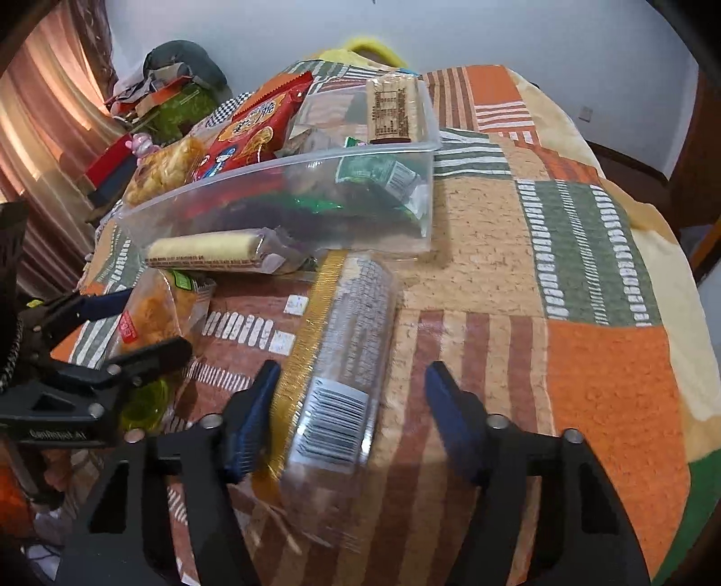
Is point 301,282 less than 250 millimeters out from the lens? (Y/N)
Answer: Y
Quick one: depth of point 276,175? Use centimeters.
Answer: Depth: 12.8 centimeters.
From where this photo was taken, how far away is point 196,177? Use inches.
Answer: 6.1 inches or so.
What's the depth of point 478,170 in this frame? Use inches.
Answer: 7.6 inches from the camera.
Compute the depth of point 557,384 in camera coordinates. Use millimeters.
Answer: Depth: 103 millimeters.
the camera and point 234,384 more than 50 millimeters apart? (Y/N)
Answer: Y
